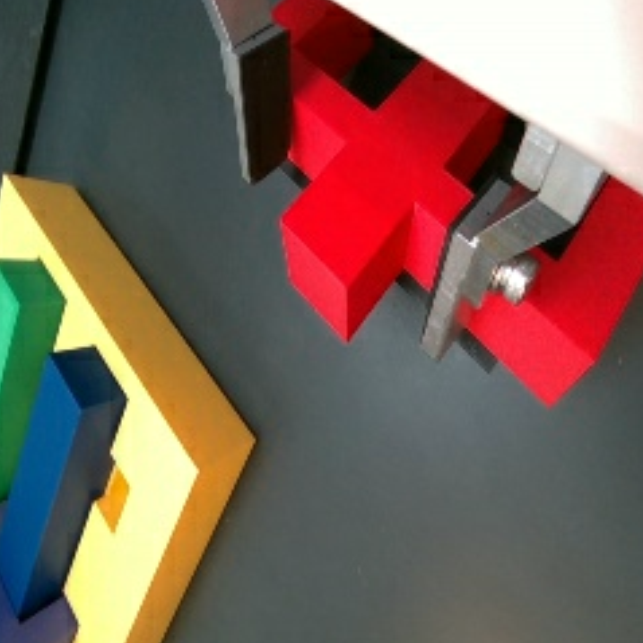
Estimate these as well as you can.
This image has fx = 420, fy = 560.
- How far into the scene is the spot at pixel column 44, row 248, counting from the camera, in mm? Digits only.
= 280
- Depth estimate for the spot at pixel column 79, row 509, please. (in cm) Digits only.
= 26.5
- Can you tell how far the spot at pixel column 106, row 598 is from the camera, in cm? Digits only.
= 26.8
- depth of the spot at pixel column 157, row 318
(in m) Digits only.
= 0.289
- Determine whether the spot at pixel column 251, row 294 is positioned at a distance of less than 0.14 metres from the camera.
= No
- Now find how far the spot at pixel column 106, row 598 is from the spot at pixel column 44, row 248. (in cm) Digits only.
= 17.8
